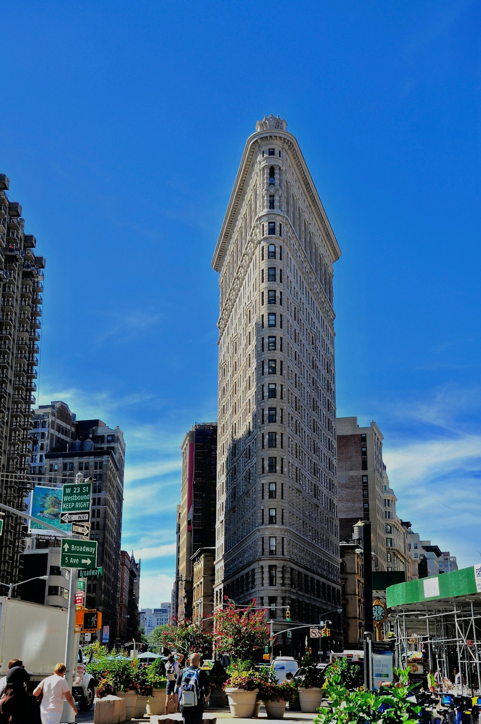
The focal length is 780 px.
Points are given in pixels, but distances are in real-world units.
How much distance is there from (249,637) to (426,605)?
9.94 m

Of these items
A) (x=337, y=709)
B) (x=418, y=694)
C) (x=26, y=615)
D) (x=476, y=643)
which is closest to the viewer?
(x=337, y=709)

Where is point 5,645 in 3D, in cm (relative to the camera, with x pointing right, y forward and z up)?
(-702, 2330, -846)

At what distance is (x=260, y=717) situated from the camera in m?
26.4

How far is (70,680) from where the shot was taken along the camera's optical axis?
880 inches

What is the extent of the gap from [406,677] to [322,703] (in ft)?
76.3

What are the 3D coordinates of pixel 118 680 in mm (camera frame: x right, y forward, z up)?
(-4086, 26203, -10663)

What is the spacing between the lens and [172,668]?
3416 centimetres

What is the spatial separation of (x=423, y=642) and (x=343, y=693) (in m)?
38.0

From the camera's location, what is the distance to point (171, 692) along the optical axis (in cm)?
2788

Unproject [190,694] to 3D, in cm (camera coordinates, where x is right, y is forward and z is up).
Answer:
(-104, 1627, -692)

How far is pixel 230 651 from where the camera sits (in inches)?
1756

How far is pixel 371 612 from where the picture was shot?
17.0 m

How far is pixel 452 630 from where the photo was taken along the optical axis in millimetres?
52969

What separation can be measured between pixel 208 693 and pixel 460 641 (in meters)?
25.2

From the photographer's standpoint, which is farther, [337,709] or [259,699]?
[259,699]

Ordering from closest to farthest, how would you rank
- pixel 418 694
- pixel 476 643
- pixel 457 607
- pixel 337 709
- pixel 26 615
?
1. pixel 337 709
2. pixel 418 694
3. pixel 26 615
4. pixel 476 643
5. pixel 457 607

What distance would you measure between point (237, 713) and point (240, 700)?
0.42 meters

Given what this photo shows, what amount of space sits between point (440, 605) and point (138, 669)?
20430 mm

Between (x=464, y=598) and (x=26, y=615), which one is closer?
(x=26, y=615)

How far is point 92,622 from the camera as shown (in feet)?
114

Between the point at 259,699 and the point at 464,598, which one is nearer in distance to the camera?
the point at 259,699

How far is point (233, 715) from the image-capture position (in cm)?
2594
